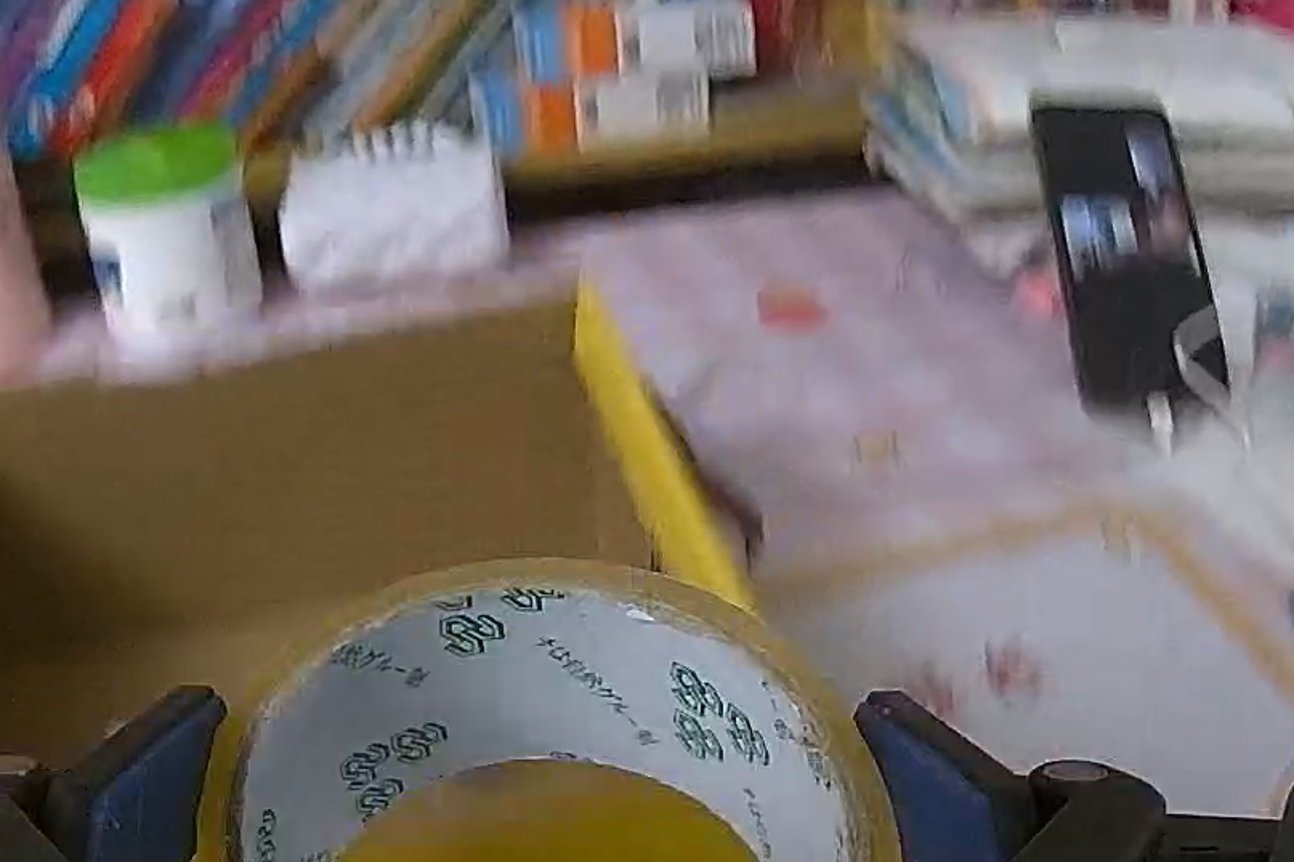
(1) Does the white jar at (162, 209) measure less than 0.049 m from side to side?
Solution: no
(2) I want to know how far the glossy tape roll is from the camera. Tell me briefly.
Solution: Roughly 0.145 m.
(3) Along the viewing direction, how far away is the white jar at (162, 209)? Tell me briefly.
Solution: 0.589 m or so.
